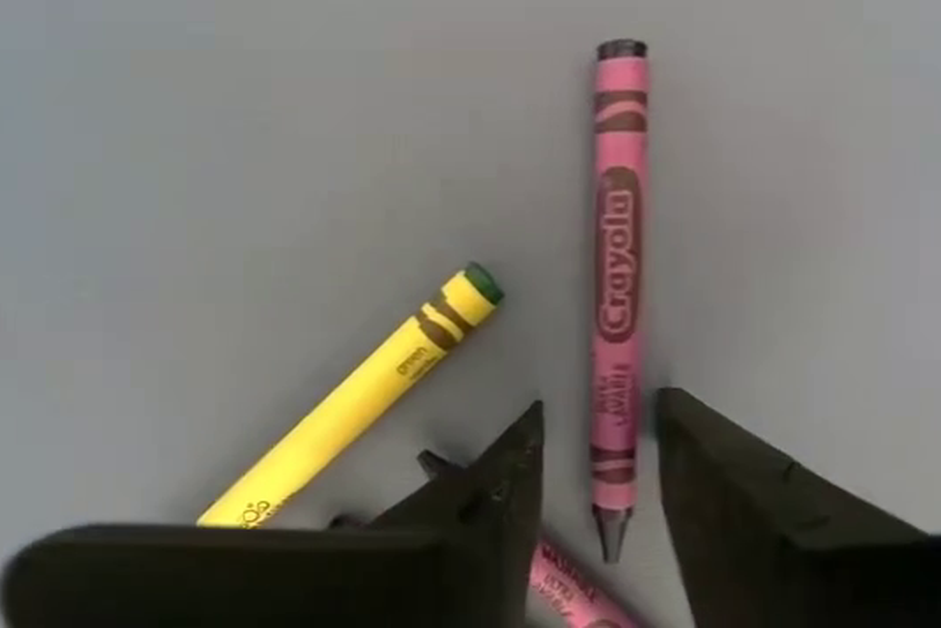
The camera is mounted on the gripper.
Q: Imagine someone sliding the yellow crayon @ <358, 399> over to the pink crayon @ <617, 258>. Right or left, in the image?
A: right
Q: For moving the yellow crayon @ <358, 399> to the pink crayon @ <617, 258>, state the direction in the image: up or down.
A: up
